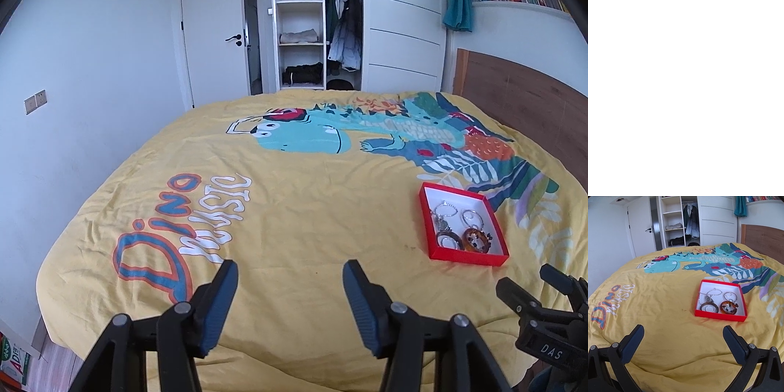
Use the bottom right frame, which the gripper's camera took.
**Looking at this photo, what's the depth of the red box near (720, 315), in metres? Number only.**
0.306

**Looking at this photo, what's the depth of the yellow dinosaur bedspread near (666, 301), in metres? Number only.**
0.415

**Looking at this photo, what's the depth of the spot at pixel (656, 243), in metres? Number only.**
1.797

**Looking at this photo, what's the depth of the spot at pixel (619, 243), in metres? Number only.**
1.555

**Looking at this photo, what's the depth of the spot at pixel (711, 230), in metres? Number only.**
1.358

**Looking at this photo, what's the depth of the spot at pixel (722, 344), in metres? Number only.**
0.238

